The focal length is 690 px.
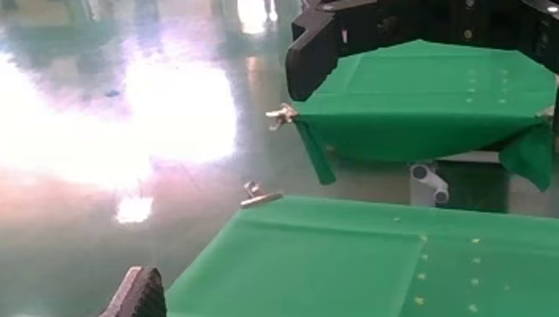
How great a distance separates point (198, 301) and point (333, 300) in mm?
176

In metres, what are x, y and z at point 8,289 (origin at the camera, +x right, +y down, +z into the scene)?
(-0.806, 0.395, 2.099)

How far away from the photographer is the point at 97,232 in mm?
2366

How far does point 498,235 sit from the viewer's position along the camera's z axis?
3.269 feet

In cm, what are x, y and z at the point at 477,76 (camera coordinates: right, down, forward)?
(46.4, -18.9, 161.4)

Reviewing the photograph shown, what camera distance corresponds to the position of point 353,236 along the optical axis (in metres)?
1.016

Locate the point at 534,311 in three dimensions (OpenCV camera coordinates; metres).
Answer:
(0.323, 0.192, 0.832)

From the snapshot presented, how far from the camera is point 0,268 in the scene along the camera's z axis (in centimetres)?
219.5

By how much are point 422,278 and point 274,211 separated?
11.07 inches

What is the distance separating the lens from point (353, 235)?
3.353 feet

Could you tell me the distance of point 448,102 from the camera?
1.498 metres

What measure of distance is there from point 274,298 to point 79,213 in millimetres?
1734

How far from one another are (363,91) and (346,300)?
2.558 feet

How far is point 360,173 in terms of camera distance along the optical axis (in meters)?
1.808

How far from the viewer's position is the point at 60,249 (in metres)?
2.280

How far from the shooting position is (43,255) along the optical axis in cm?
224.6
